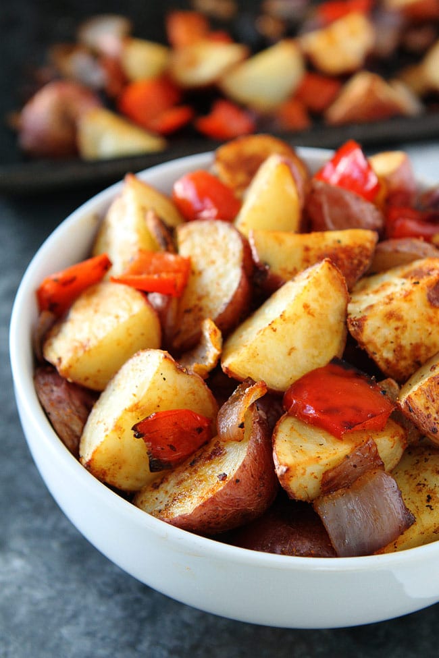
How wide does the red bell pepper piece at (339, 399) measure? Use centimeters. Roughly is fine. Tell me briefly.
2 cm
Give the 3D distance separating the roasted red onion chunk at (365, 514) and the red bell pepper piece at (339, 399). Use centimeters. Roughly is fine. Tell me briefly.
4 cm
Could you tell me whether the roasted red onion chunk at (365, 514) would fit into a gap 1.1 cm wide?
No.
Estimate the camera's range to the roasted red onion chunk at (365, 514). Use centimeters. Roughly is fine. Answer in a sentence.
It's roughly 36 cm from the lens.
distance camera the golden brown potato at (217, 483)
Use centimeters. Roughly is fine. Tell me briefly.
36 cm.
